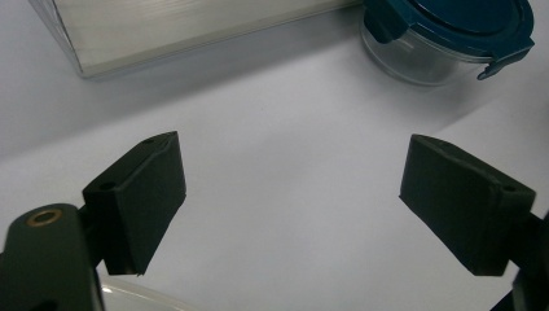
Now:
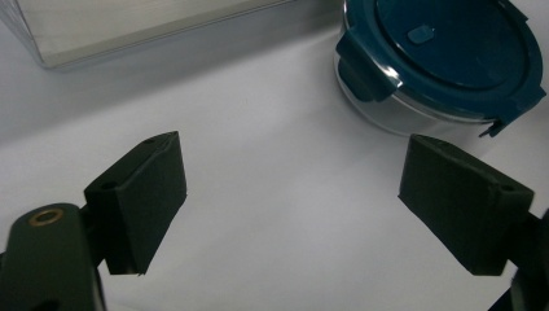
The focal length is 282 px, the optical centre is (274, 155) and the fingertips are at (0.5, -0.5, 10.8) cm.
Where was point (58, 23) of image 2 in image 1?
[97, 38]
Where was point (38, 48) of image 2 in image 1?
[78, 60]
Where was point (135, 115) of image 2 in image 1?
[161, 120]
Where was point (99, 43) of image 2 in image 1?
[131, 55]
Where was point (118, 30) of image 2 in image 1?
[149, 43]
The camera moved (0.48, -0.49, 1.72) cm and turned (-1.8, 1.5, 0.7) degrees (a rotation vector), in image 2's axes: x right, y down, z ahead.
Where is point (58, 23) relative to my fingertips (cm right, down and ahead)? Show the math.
Match in image 1: (97, 38)
Lens distortion: small
With the camera's turn undone = (97, 38) rotated by (1.8, -1.5, -0.7) degrees = (82, 28)
Parallax in x = 82 - 58 = 24 px
Pixels from centre = 82 - 274 = -192 px
Depth = (focal length × move right - pixels from centre × move ahead) / parallax = (282 × 0.48 - (-192) × 1.72) / 24 = (135.36 - (-330.24)) / 24 = 465.6 / 24 = 19.4 cm
Right of the camera ≈ -15.0 cm
Down from the camera ≈ -9.2 cm
From the fingertips = (right, down, depth) - fingertips = (-15.0, -9.2, 19.4) - (0.5, -0.5, 10.8) = (-15.5, -8.7, 8.6) cm
Between the fingers? no
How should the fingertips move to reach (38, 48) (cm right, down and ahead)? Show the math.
Match in image 1: (78, 60)
Lens distortion: small
With the camera's turn undone = (78, 60) rotated by (1.8, -1.5, -0.7) degrees = (63, 51)
Parallax in x = 63 - 38 = 25 px
Pixels from centre = 63 - 274 = -211 px
Depth = (focal length × move right - pixels from centre × move ahead) / parallax = (282 × 0.48 - (-211) × 1.72) / 25 = (135.36 - (-362.92)) / 25 = 498.28 / 25 = 19.9 cm
Right of the camera ≈ -16.9 cm
Down from the camera ≈ -7.6 cm
From the fingertips = (right, down, depth) - fingertips = (-16.9, -7.6, 19.9) - (0.5, -0.5, 10.8) = (-17.4, -7.1, 9.1) cm
Between the fingers? no
